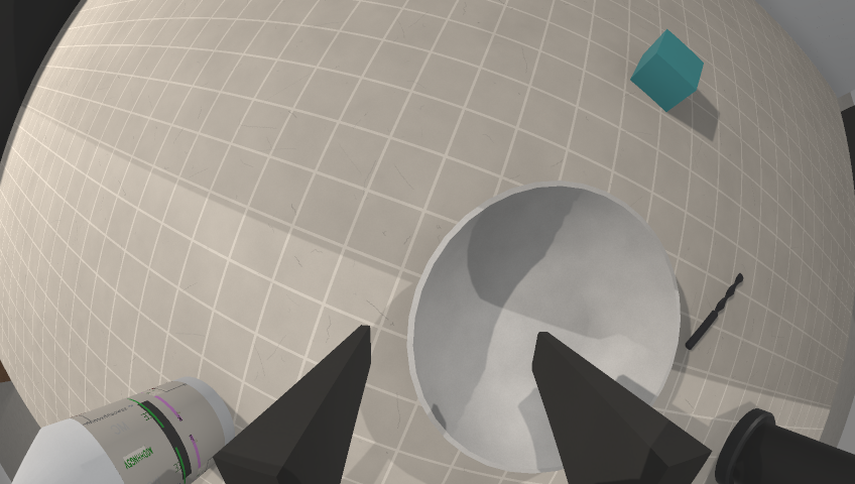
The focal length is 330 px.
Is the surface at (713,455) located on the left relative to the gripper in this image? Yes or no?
No.
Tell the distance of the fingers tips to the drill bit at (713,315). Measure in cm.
23.4 centimeters away.
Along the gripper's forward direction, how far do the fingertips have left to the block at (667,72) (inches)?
Approx. 4.0 inches.
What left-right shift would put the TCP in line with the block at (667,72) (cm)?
17.1 centimeters right or so.
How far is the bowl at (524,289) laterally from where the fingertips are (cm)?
About 4.8 centimeters right.
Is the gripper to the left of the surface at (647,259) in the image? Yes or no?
Yes.
